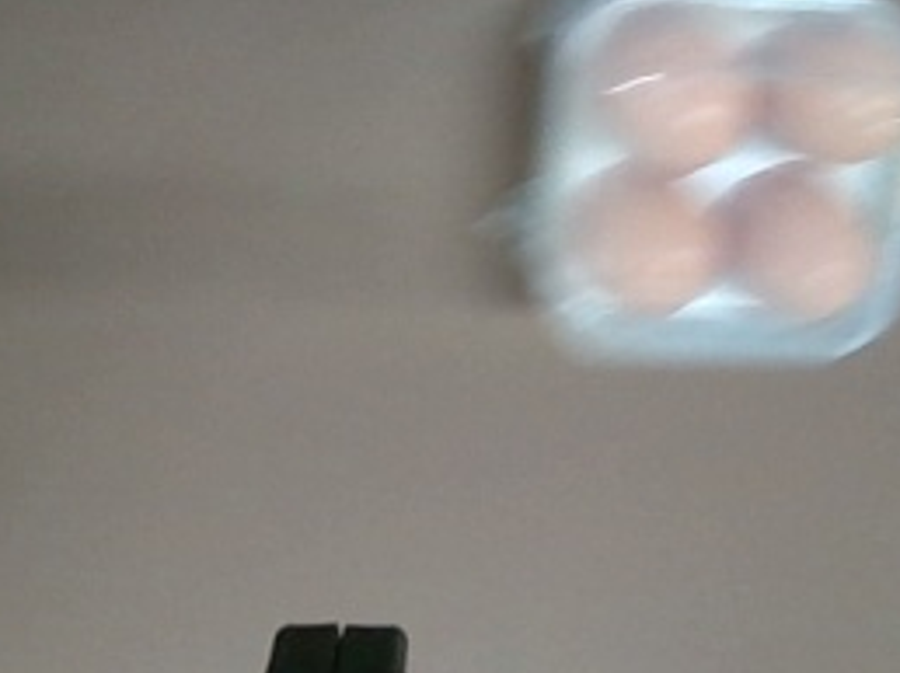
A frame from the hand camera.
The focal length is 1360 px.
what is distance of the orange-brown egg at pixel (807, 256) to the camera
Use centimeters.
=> about 37.5cm
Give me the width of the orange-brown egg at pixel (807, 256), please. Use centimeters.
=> about 4.6cm
